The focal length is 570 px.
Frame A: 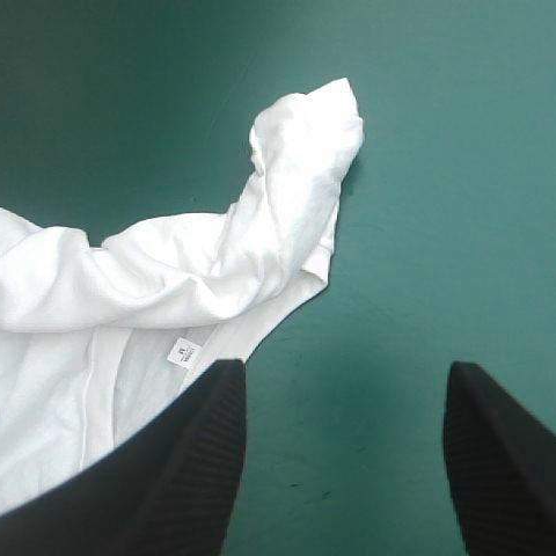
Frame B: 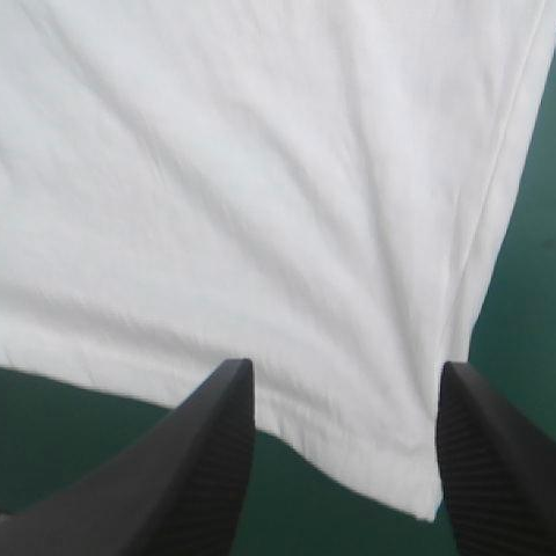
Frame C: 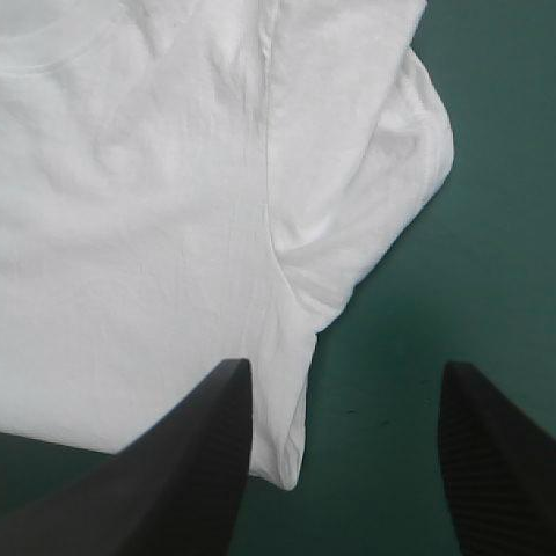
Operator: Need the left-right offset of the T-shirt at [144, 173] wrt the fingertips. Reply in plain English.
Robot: Probably 114 mm left.
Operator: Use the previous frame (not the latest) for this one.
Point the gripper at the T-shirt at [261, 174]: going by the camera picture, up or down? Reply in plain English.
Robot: Should be up.
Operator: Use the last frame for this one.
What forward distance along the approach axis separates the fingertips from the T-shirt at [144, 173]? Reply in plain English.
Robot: 222 mm in the pointing direction.
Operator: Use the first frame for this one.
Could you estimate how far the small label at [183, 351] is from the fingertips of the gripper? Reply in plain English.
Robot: Roughly 239 mm.
